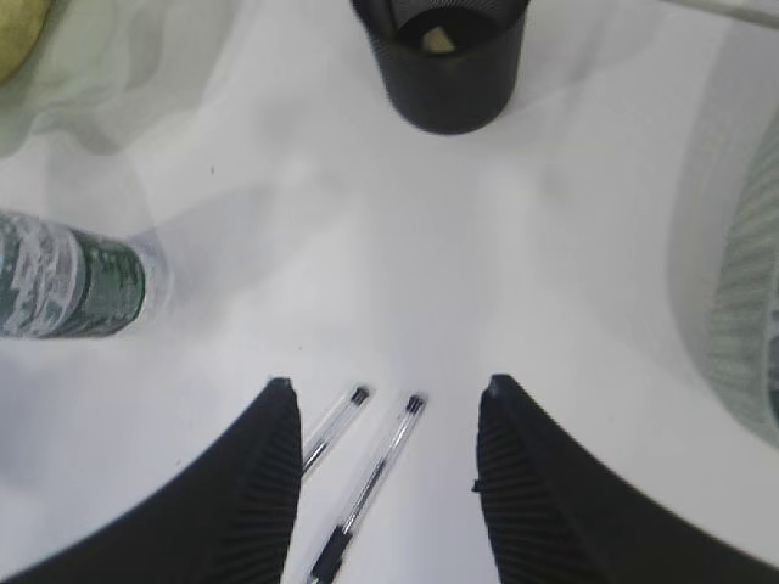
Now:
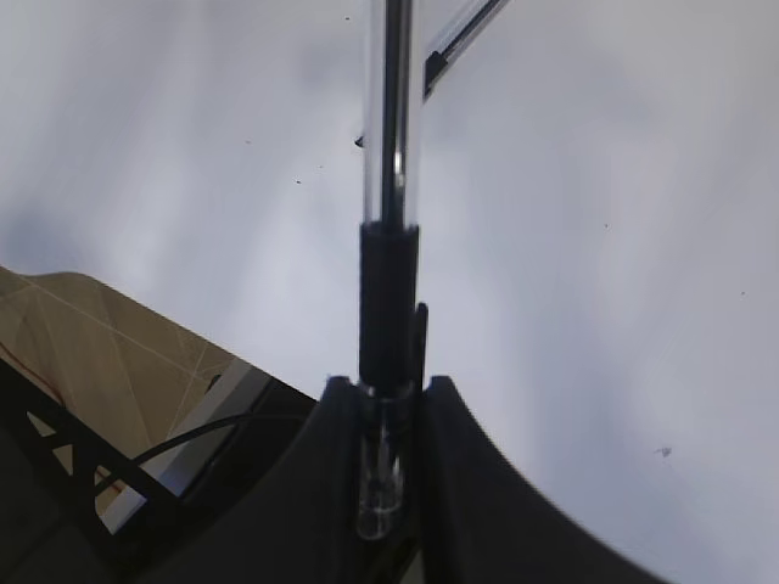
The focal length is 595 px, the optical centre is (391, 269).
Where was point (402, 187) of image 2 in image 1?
moved
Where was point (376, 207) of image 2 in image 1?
moved
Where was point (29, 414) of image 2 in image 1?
out of view
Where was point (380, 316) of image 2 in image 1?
moved
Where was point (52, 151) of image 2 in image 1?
out of view
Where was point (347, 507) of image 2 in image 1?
on the gripper
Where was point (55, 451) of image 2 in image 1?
out of view
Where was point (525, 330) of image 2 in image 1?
out of view
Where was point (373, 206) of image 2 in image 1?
moved
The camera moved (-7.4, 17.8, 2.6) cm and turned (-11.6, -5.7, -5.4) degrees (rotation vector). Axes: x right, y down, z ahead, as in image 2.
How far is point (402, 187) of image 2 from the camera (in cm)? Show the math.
In image 1: it moved, so can't triangulate
Depth by eye ≈ 9.6 cm
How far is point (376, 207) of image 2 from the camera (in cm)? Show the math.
In image 1: it moved, so can't triangulate
Depth by eye ≈ 9.6 cm
